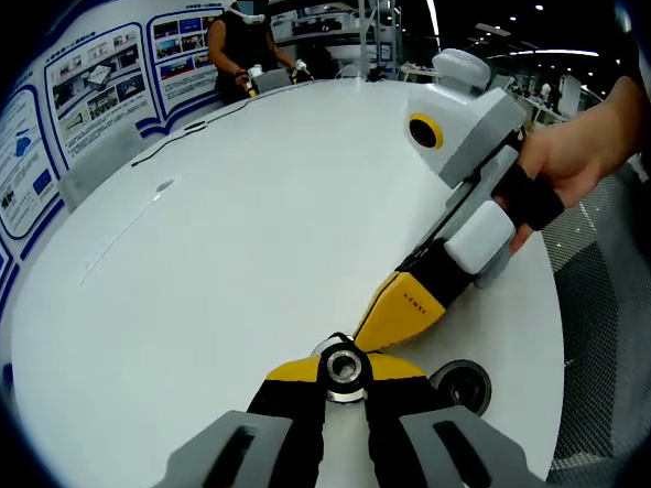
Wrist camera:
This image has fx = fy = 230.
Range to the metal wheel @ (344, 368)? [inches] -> 5.2 inches
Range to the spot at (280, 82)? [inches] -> 52.0 inches
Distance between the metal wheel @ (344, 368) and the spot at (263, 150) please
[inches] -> 15.3 inches
